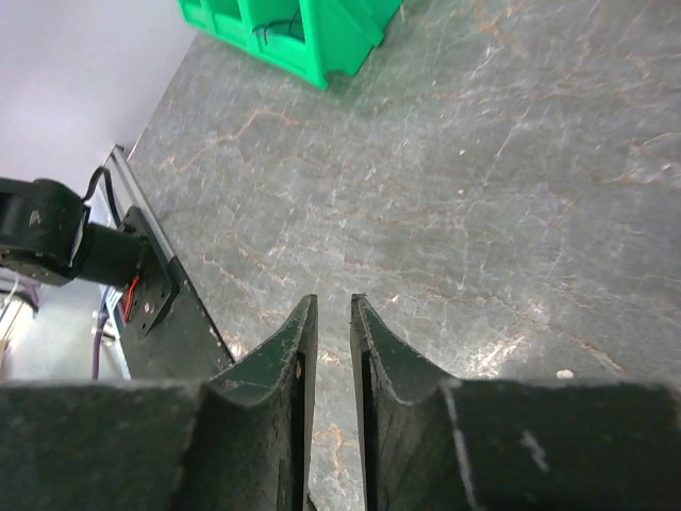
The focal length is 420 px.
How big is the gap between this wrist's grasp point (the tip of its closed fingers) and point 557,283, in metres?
0.11

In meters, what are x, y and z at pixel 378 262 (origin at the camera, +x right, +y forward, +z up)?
(0.025, 0.265, -0.004)

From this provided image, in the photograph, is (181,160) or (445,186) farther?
(181,160)

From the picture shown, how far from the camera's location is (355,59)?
323 mm

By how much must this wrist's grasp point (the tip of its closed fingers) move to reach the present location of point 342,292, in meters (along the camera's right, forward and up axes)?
(0.004, 0.127, -0.006)

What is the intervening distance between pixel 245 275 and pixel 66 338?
0.38 m

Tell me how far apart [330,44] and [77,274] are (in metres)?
0.33

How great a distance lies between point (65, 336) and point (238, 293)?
1.239 ft

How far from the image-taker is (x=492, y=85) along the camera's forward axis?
9.75 inches

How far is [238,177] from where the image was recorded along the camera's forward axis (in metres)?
0.40

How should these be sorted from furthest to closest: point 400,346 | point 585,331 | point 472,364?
point 472,364 → point 585,331 → point 400,346

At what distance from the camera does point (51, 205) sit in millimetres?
376

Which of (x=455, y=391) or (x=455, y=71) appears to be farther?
(x=455, y=71)

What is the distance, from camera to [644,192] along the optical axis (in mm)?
181

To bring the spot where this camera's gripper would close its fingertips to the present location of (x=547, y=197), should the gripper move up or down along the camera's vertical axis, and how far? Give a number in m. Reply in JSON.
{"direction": "up", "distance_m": 0.048}

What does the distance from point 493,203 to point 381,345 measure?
0.16 meters

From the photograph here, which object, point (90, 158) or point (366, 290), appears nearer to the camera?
point (366, 290)

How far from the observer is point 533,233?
20.7 cm

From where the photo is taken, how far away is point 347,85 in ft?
1.10

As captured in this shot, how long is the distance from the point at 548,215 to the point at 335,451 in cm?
17.6

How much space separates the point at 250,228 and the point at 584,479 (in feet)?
1.15

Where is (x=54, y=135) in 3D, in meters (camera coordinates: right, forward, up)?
(-0.435, 0.630, 0.185)

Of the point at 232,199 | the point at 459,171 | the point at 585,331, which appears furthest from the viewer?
the point at 232,199

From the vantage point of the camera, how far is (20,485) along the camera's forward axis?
1.16 inches

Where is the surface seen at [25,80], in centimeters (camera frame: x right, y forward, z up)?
(-44.1, 57.8, 24.7)

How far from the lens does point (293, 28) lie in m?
0.38

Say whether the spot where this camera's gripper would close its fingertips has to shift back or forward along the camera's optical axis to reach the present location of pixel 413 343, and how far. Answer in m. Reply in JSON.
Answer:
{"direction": "forward", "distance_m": 0.083}
